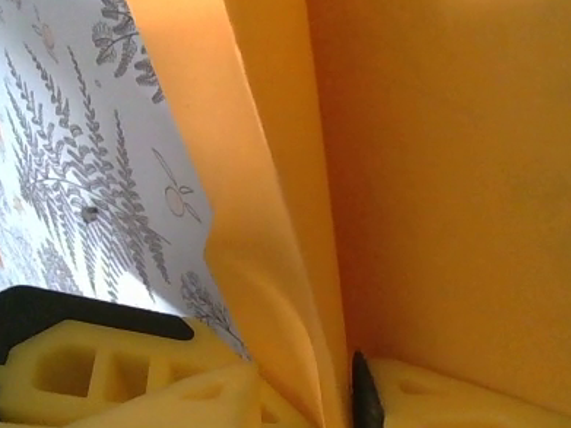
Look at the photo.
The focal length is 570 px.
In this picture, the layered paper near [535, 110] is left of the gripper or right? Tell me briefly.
Right!
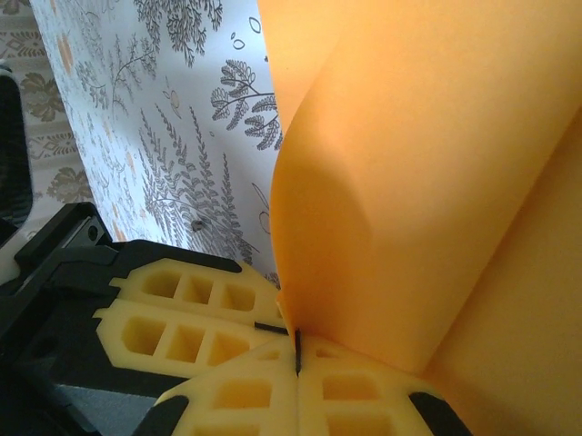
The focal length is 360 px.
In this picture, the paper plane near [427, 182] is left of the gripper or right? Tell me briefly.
Right!
